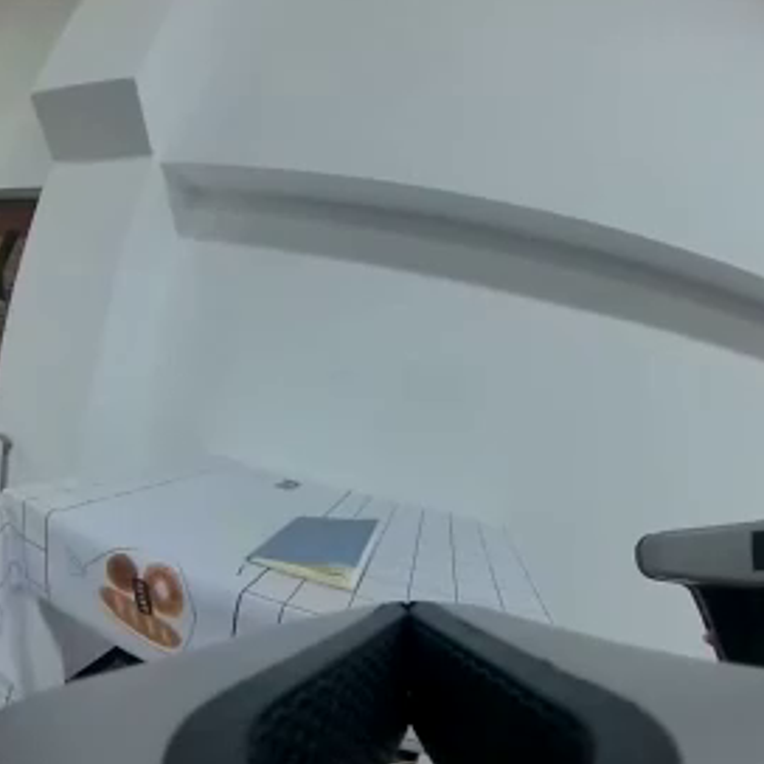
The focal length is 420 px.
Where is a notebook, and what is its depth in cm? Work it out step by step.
Position in the image: (327, 551)
Endpoints: (276, 531), (365, 557)
Apparent size = √((365 - 276)² + (557 - 531)²) = 93 px
Real size ≈ 14.6 cm
Depth = focal length × real size / apparent size = 420 × 14.6 / 93 = 65.9 cm
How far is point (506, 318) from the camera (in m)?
1.02
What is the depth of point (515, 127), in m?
0.86
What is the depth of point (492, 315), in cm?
102.0
